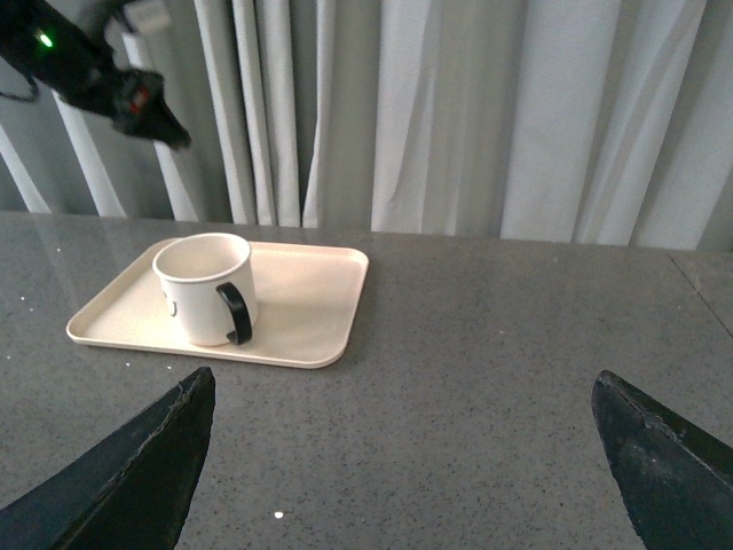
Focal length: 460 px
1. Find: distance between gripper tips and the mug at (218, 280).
35.7 cm
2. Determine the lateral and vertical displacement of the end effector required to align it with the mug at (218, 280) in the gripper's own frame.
left 14.8 cm, down 14.3 cm
